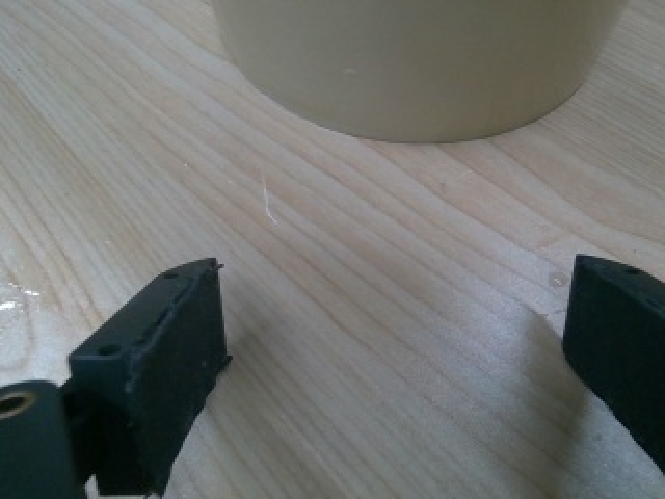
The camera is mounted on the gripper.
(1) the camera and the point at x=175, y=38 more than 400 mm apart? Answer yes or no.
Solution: no
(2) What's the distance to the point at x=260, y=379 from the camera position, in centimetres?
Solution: ~9.9 cm
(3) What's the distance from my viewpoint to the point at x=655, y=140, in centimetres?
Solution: ~12.8 cm
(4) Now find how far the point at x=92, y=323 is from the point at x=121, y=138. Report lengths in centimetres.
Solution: ~5.8 cm
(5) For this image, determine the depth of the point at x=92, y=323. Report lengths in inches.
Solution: ~4.2 in
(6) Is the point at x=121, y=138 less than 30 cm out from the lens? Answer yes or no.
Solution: yes
